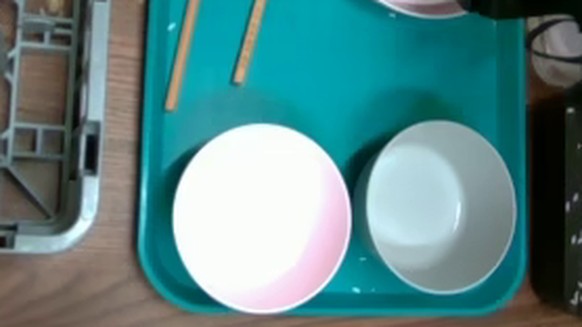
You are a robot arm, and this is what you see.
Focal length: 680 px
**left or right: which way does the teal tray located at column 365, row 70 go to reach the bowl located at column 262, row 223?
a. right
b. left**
b

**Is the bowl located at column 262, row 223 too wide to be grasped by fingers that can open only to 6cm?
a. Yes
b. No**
a

